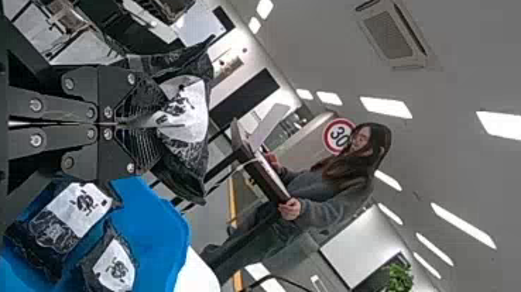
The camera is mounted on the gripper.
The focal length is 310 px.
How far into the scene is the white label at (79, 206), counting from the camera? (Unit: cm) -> 36 cm
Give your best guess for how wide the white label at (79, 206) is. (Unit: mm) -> 53 mm
